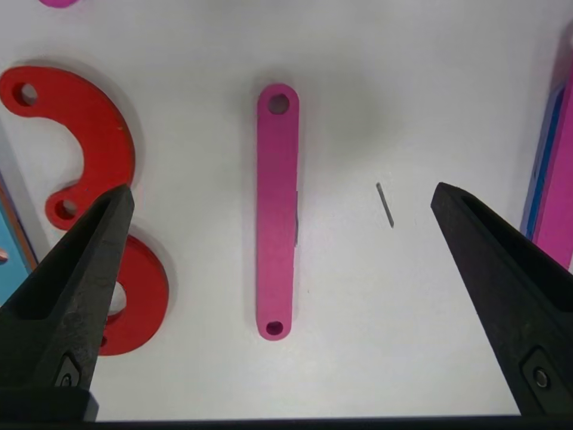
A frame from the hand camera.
(1) Say the depth of the red arcs at <88, 149>. Answer in cm.
Solution: 15.6 centimetres
(2) Find the distance between the spot at <187, 201> and the camera. Answer in cm.
Solution: 17.8 centimetres
(3) Depth estimate for the slanted pink strip at <277, 208>, please. Answer in cm.
Solution: 17.5 centimetres
(4) Which one is farther, camera-wise: the spot at <253, 28> or the spot at <477, 381>?
Solution: the spot at <477, 381>
(5) How far would I have to move to get from the red arcs at <88, 149> to the slanted pink strip at <277, 208> in a straight line, in cm?
Solution: 8.5 centimetres
